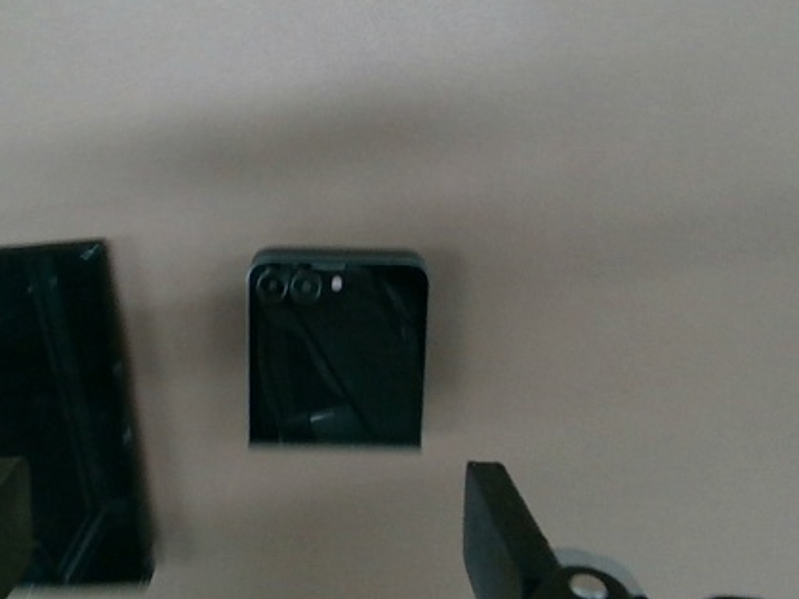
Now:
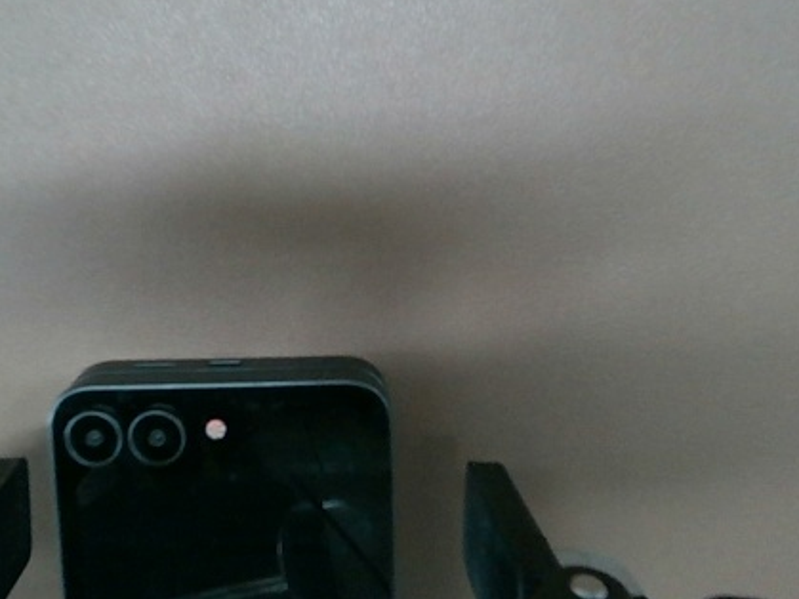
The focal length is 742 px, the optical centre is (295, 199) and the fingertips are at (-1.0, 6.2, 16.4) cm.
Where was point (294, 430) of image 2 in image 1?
[378, 284]
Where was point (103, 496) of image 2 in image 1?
[276, 319]
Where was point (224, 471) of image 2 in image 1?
[341, 305]
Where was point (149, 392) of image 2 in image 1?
[301, 261]
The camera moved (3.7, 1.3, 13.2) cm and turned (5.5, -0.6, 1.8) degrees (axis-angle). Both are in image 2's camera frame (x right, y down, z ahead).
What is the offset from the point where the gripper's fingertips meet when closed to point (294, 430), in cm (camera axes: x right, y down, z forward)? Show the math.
Same point in image 1: (378, 284)
Lens distortion: small
Without the rotation = (378, 284) rotated by (-5.5, 0.6, -1.8) degrees = (391, 354)
Shift in x = 391 - 294 = 97 px
Pixels from centre = 391 - 295 = 96 px
Depth = (focal length × move right - pixels from centre × move ahead) / shift = (742 × 3.7 - 96 × 13.2) / 97 = (2745.4 - 1267.2) / 97 = 1478.2 / 97 = 15.2 cm
Right of the camera = (x - centre x) × depth / focal length = (294 - 295) × 15.2 / 742 = 0.0 cm
Down from the camera = (y - centre y) × depth / focal length = (430 - 199) × 15.2 / 742 = 4.7 cm
From the fingertips = (right, down, depth) - fingertips = (0.0, 4.7, 15.2) - (-1.0, 6.2, 16.4) = (1.0, -1.5, -1.2) cm
Between the fingers? maybe
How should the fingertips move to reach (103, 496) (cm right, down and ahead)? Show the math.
Same point in image 1: (276, 319)
Lens distortion: small
Without the rotation = (276, 319) rotated by (-5.5, 0.6, -1.8) degrees = (288, 394)
Shift in x = 288 - 103 = 185 px
Pixels from centre = 288 - 295 = -7 px
Depth = (focal length × move right - pixels from centre × move ahead) / shift = (742 × 3.7 - (-7) × 13.2) / 185 = (2745.4 - (-92.4)) / 185 = 2837.8 / 185 = 15.3 cm
Right of the camera = (x - centre x) × depth / focal length = (103 - 295) × 15.3 / 742 = -4.0 cm
Down from the camera = (y - centre y) × depth / focal length = (496 - 199) × 15.3 / 742 = 6.1 cm
From the fingertips = (right, down, depth) - fingertips = (-4.0, 6.1, 15.3) - (-1.0, 6.2, 16.4) = (-3.0, -0.1, -1.1) cm
Between the fingers? maybe
